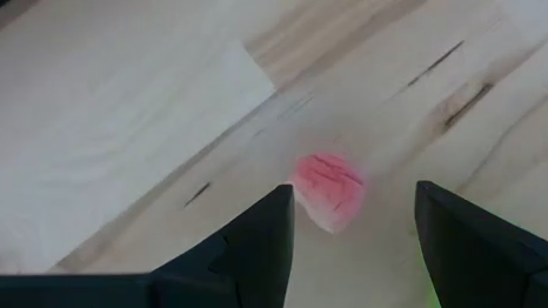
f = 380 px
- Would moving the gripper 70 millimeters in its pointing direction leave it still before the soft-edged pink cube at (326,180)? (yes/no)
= no
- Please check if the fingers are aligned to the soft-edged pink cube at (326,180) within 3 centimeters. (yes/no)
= yes
